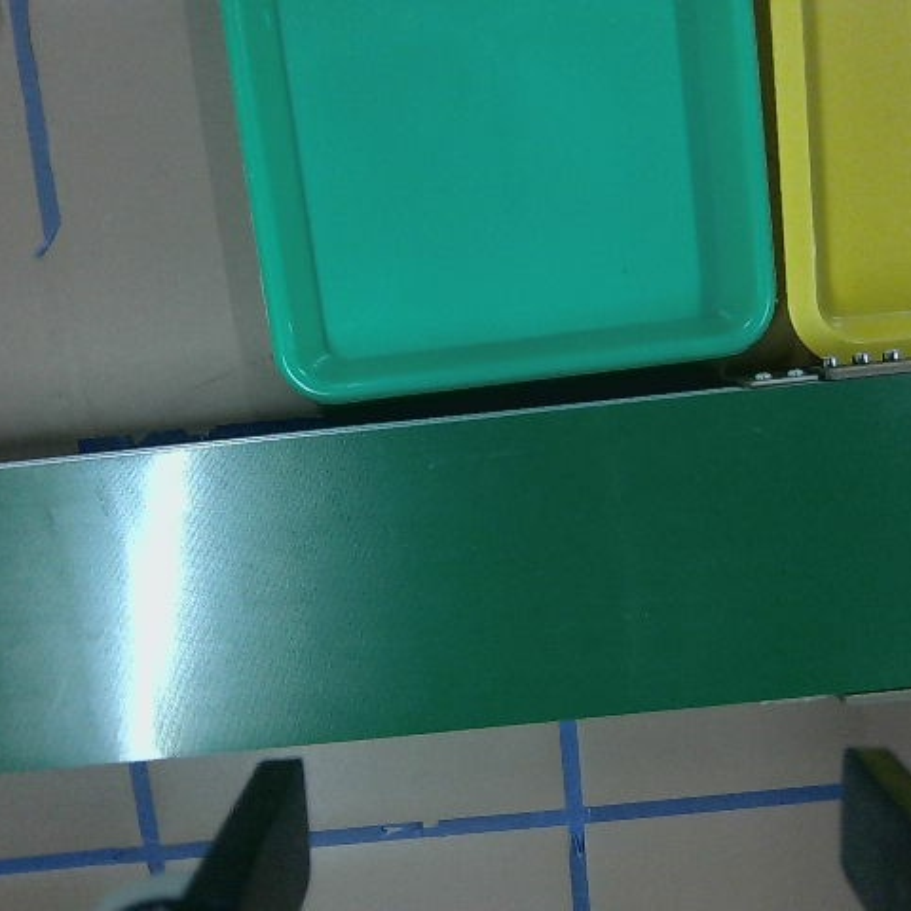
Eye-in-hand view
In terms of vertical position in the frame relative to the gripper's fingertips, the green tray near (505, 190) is further up.
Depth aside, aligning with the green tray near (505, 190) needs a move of 11 millimeters to the left and 160 millimeters up.
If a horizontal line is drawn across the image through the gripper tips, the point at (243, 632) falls above it.
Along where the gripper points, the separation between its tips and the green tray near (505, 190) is 313 millimeters.
